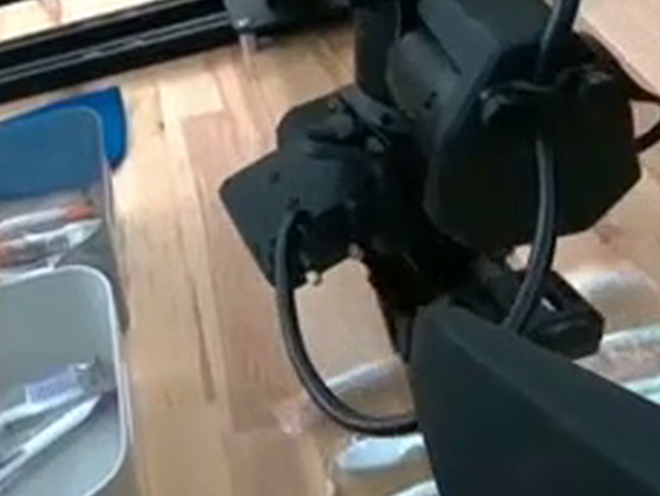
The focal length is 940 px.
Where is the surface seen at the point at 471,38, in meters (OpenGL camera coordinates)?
(0.039, 0.061, -0.283)

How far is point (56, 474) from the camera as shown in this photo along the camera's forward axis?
457mm

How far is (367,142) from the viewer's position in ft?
1.257

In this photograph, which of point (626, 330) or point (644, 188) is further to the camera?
point (644, 188)

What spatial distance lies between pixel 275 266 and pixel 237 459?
0.136 metres

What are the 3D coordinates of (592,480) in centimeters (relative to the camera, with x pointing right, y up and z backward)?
(2.0, -1.8, -8.0)

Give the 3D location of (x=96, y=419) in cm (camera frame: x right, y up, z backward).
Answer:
(-12.2, -9.0, -47.8)

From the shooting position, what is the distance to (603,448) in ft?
0.258

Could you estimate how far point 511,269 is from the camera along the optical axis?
376mm

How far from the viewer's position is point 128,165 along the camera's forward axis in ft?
2.139

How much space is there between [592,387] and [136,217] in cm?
54.2

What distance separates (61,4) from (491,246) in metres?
0.641

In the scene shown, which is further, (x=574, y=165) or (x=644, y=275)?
(x=644, y=275)

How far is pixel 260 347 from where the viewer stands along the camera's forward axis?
0.512 meters

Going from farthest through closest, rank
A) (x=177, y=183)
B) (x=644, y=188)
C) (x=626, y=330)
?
1. (x=177, y=183)
2. (x=644, y=188)
3. (x=626, y=330)

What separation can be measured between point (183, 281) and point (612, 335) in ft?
0.759

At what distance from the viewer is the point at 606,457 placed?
0.078 m

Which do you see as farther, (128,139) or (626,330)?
(128,139)

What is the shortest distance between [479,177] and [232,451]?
22.7cm

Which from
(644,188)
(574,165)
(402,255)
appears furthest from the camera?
(644,188)

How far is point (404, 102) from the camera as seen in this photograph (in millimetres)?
309

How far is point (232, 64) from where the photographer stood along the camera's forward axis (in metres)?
0.733
